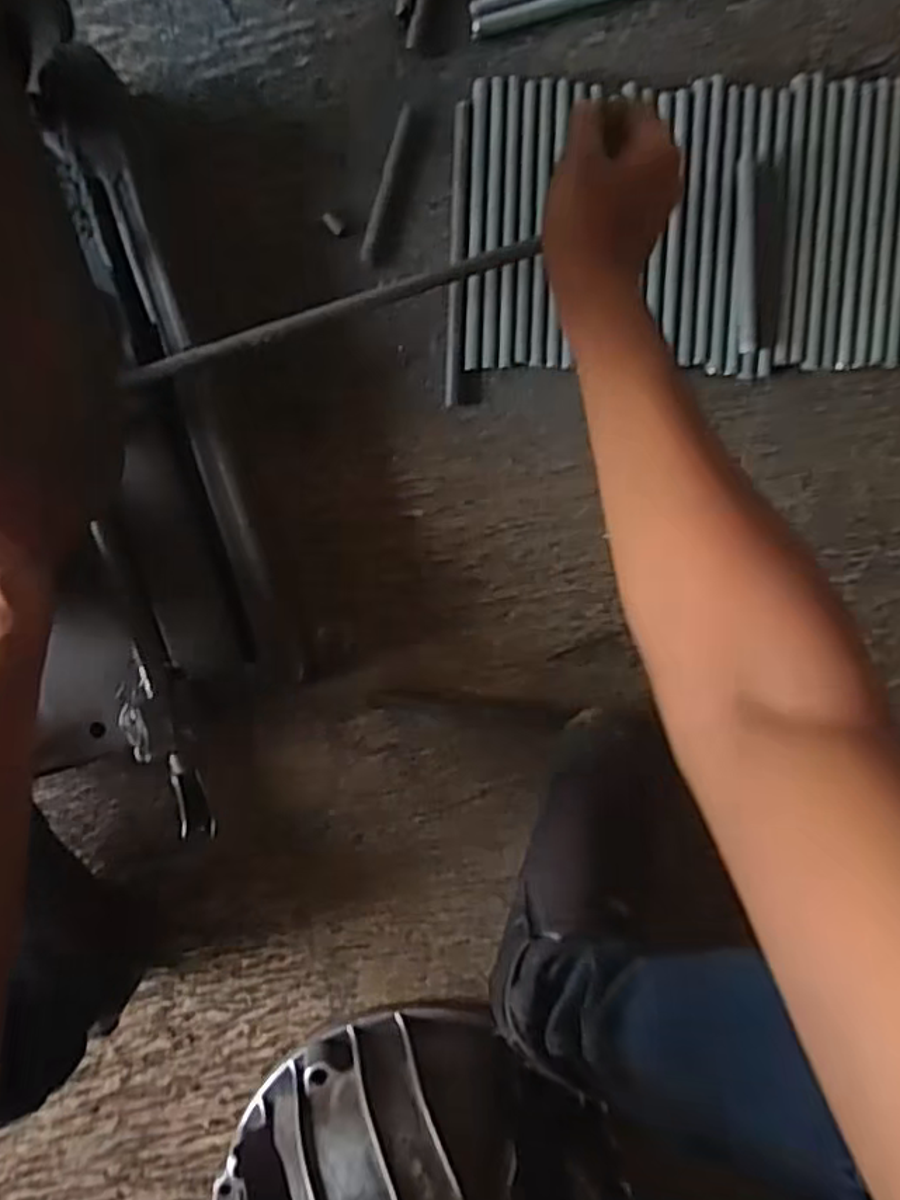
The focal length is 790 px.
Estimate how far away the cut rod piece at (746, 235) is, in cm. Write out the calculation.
Edges: (744, 123), (750, 378)
Physical size: about 18.3 cm
Apparent size = sqrt((750 - 744)^2 + (378 - 123)^2) = 255 px
Distance from the camera = focal length * physical size / apparent size = 790 * 18.3 / 255 = 56.7 cm
